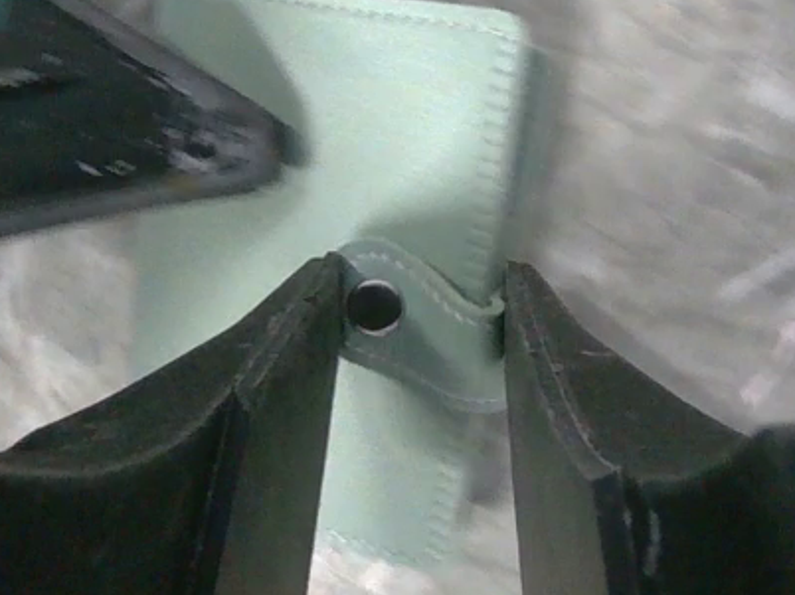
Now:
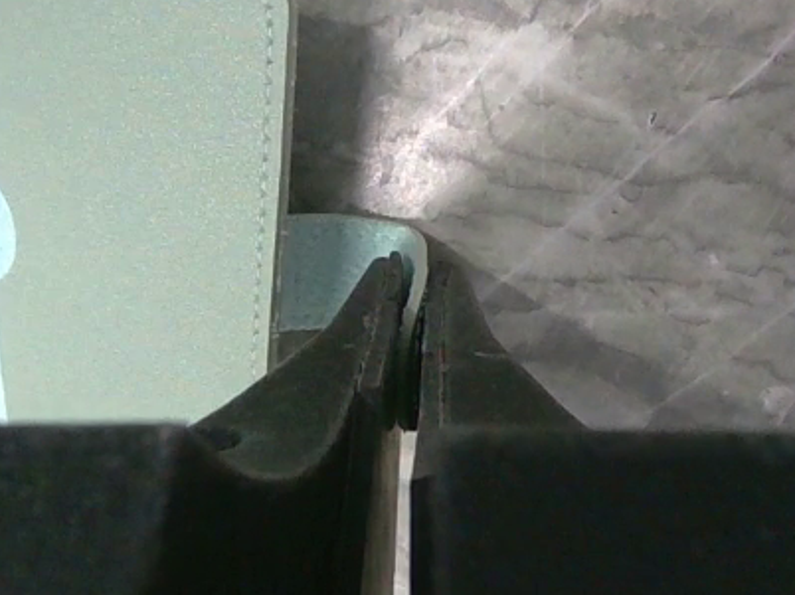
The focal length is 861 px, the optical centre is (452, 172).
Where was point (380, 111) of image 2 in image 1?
out of view
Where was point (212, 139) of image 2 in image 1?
hidden
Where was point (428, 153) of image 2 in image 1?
out of view
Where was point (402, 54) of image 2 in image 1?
out of view
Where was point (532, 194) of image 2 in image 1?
out of view
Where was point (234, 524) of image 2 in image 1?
on the gripper
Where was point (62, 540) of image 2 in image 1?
on the gripper
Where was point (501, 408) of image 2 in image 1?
on the gripper
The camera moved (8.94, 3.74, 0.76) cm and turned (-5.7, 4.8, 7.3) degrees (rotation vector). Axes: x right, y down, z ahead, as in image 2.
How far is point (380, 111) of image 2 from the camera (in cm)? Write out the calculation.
Same point in image 1: out of view, so can't triangulate
Estimated depth ≈ 14.7 cm
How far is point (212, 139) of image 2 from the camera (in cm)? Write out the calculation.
Same point in image 1: hidden, so can't triangulate
Estimated depth ≈ 14.5 cm
